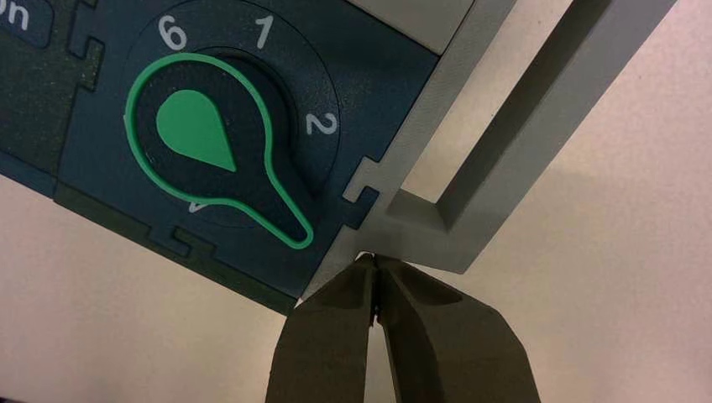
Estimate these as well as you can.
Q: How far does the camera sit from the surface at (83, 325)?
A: It's roughly 0.27 metres from the lens.
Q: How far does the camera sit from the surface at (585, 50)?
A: It's roughly 0.10 metres from the lens.
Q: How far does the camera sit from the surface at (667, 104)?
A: It's roughly 0.18 metres from the lens.
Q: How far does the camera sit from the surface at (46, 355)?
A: It's roughly 0.28 metres from the lens.
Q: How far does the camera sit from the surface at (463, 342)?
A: It's roughly 0.07 metres from the lens.
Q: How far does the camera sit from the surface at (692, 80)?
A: It's roughly 0.18 metres from the lens.
